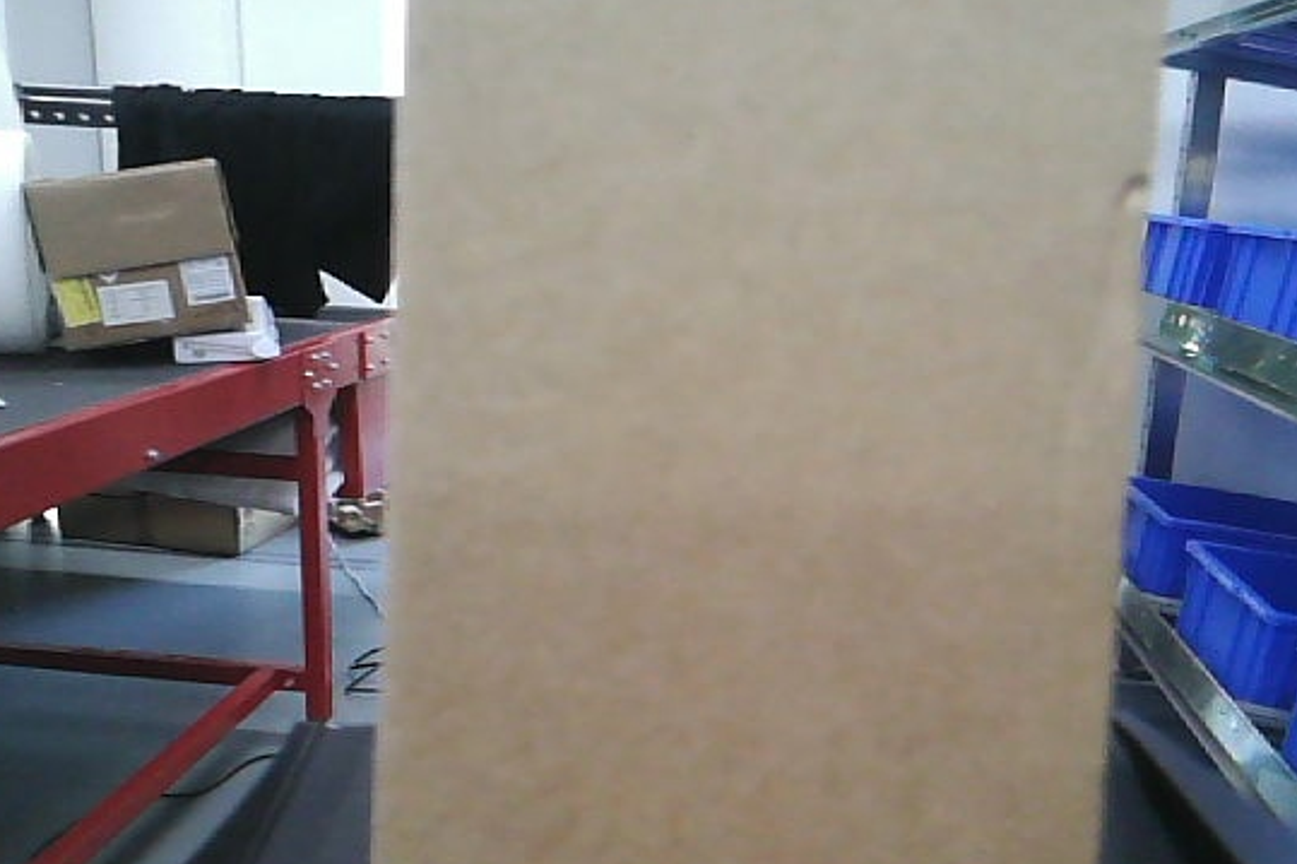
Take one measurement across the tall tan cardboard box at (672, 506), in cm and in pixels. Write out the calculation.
Real span: about 4.4 cm
Endpoints: (400, 496), (1114, 523)
Apparent span = sqrt((1114 - 400)^2 + (523 - 496)^2) = 715 px
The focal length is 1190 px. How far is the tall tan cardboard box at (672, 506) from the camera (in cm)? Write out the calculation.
Distance from the camera = focal length * real span / apparent span = 1190 * 4.4 / 715 = 7.3 cm
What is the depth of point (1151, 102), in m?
0.07
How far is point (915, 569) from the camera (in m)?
0.07
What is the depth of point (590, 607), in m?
0.07
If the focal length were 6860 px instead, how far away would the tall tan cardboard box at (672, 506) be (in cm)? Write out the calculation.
Distance from the camera = focal length * real span / apparent span = 6860 * 4.4 / 715 = 42.2 cm
